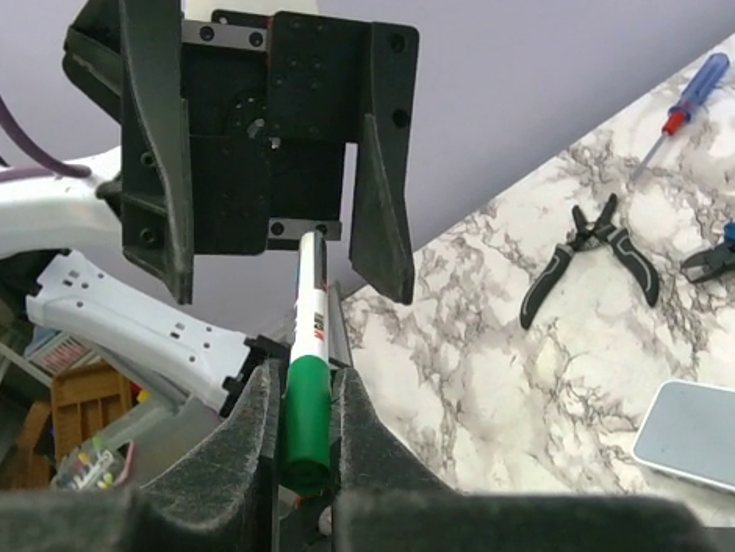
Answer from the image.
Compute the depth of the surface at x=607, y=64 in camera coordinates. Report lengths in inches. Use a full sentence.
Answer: The depth of the surface at x=607, y=64 is 29.9 in.
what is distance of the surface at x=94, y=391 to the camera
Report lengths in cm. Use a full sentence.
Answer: The z-distance from the camera to the surface at x=94, y=391 is 238.0 cm.
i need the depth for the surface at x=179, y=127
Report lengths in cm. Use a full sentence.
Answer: Relative to the camera, the surface at x=179, y=127 sits at a depth of 21.2 cm.
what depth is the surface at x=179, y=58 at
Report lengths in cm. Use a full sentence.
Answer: In this image, the depth of the surface at x=179, y=58 is roughly 22.2 cm.
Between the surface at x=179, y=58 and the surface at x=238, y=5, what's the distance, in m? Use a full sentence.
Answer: The distance separating the surface at x=179, y=58 and the surface at x=238, y=5 is roughly 0.049 m.
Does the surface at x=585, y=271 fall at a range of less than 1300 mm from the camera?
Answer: Yes
